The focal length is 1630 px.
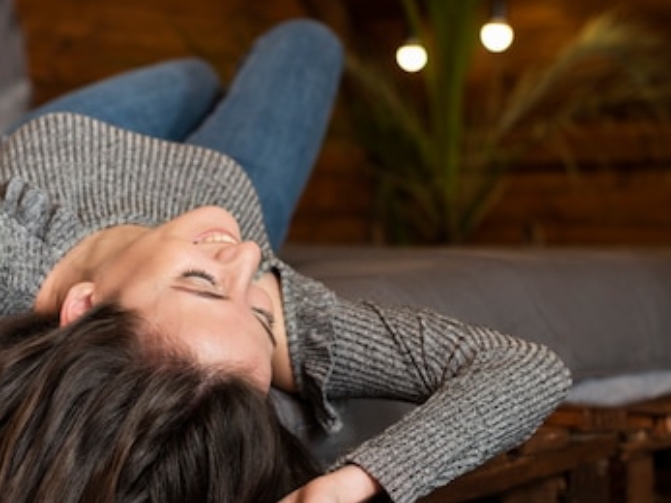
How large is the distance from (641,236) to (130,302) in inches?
151

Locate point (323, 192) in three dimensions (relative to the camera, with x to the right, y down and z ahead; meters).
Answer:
(-0.04, -0.21, 5.68)

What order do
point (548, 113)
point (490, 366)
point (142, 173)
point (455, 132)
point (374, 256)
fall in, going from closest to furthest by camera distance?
1. point (490, 366)
2. point (142, 173)
3. point (374, 256)
4. point (455, 132)
5. point (548, 113)

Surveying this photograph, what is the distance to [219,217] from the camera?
68.1 inches

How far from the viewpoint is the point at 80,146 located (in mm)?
2307

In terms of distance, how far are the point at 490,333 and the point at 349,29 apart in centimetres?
405

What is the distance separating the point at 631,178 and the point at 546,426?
9.84ft

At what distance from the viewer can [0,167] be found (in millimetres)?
2304

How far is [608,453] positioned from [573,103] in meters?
2.30

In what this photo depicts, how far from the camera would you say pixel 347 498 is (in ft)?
4.88

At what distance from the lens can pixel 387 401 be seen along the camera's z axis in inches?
78.6

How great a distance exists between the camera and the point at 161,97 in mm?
2777

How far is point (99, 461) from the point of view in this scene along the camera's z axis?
1.45m

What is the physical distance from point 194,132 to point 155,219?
677 mm

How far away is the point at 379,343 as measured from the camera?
1812 millimetres

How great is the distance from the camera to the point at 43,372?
1500mm

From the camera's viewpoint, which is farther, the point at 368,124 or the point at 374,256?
the point at 368,124

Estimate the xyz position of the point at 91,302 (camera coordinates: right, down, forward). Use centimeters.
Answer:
(-25, 5, 169)

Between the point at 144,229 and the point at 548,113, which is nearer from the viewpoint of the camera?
the point at 144,229

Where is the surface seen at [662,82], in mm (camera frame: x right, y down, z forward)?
(976, -505, 4872)

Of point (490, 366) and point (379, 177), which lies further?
point (379, 177)

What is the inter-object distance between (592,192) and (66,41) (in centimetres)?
176

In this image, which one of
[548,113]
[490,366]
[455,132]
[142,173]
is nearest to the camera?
[490,366]
